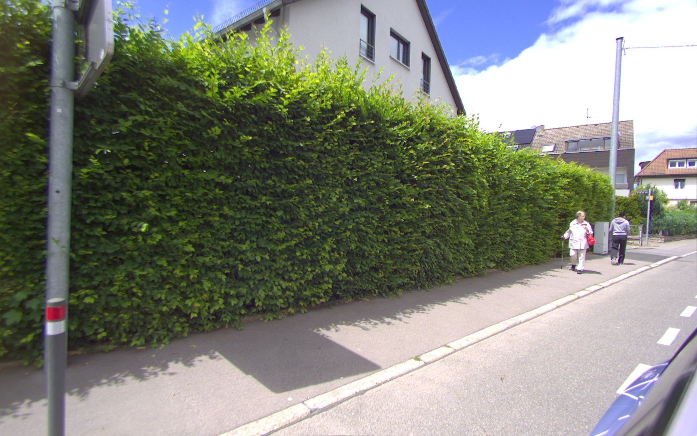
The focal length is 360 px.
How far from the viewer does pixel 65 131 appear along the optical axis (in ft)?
10.1

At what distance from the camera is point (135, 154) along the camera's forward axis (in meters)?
3.59

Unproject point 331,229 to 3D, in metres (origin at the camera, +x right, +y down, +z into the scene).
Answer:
(-0.17, 0.21, 5.18)

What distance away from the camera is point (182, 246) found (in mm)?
3925

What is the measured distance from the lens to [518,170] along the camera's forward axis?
27.6ft

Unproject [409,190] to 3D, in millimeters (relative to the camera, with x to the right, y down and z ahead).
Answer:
(1076, -377, 5933)

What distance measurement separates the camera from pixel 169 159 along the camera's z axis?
378cm

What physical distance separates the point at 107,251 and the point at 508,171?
26.9ft

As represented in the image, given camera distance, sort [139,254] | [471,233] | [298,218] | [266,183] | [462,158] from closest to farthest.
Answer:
[139,254]
[266,183]
[298,218]
[462,158]
[471,233]

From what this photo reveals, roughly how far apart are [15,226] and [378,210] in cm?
431

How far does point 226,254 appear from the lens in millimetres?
4267

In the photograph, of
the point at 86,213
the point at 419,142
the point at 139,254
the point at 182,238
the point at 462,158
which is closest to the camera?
the point at 86,213

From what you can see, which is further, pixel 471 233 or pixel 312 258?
pixel 471 233

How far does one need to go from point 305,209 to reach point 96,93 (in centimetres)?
254

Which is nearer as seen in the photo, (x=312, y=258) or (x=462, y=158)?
(x=312, y=258)

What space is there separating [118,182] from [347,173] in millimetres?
2839

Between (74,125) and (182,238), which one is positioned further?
(182,238)

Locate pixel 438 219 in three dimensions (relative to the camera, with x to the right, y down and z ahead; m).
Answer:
(1.74, 0.11, 6.62)

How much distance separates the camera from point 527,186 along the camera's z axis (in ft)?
28.9

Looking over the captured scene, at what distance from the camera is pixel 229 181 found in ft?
14.0

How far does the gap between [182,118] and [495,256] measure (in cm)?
725

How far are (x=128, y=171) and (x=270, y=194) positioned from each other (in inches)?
62.6

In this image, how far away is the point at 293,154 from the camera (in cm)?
465
